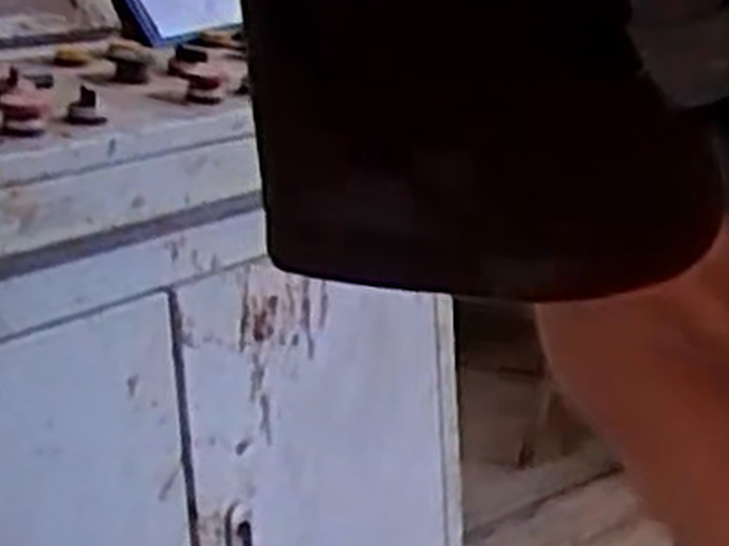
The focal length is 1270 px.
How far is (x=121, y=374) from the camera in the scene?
0.977 meters

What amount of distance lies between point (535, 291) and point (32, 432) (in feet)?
2.027

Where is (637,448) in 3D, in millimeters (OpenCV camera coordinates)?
(88, 57, 420)

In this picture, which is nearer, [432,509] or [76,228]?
[76,228]

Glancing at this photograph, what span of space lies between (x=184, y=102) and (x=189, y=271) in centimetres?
13.6

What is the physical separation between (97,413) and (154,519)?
11.1cm

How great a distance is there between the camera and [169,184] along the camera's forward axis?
0.937m

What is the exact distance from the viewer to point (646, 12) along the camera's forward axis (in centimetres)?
29.1

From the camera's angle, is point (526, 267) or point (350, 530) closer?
point (526, 267)

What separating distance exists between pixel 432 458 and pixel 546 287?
991 mm

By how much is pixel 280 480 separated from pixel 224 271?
0.207 meters

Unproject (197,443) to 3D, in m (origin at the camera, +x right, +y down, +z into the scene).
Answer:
(-0.137, 0.140, 1.038)

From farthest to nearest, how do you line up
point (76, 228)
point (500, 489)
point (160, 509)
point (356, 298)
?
1. point (500, 489)
2. point (356, 298)
3. point (160, 509)
4. point (76, 228)

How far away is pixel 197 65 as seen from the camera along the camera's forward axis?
1.081 m

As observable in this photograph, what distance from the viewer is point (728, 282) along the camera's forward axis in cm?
41.7

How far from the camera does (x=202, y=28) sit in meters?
1.282

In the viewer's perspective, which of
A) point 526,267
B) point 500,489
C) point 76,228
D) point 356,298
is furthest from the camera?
point 500,489

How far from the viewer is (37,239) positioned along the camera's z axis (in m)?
0.849

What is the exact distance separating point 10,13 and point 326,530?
0.560 metres

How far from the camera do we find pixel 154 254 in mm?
1007

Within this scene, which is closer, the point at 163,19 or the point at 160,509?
the point at 160,509

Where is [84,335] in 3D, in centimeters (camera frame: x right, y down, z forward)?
(-21.1, 4.8, 94.8)

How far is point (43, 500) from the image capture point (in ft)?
3.069
